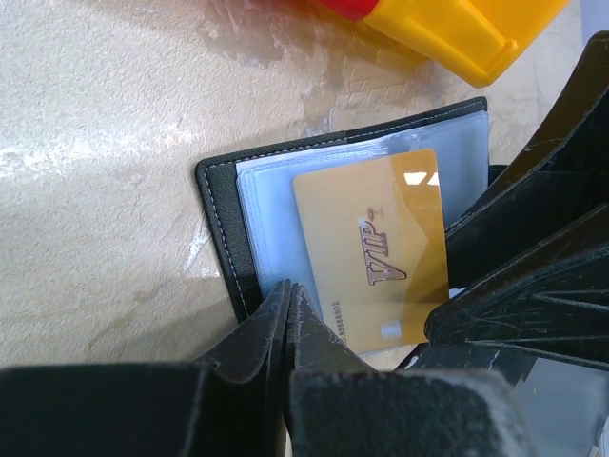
Input: How much more must the gripper move forward for its fingers to be level with the yellow bin at [474, 37]? (in meters)
Output: 0.119 m
Input: How much more must the gripper move forward for its fingers to be level with the card holder at [216, 171]? (in meters)
Output: 0.022 m
Input: To center the gripper on the yellow bin at [474, 37], go left or right?
Output: right
Input: how much to nudge the hand left or right for the card holder at [216, 171]
(in meters)
Output: 0.025 m to the left
